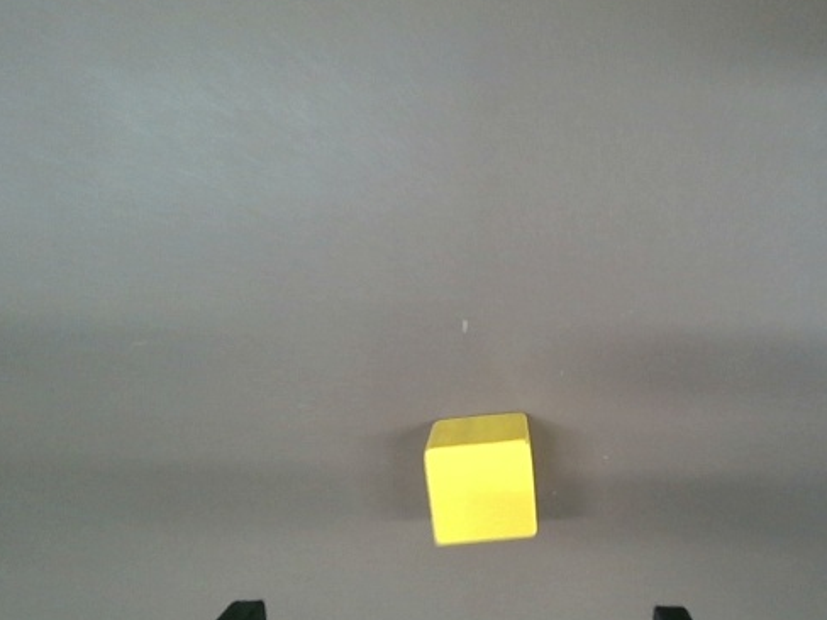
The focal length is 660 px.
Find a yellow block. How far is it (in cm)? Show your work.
Position in the image: (483, 476)
Opposite edges: (474, 415), (485, 542)
Size in pixels = √((485 - 474)² + (542 - 415)²) = 127 px
Actual size ≈ 6.5 cm
Distance from the camera = focal length × actual size / size in pixels = 660 × 6.5 / 127 = 33.8 cm
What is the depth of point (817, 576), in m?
0.369
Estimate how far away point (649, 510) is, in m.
0.362
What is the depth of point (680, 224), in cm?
32.4
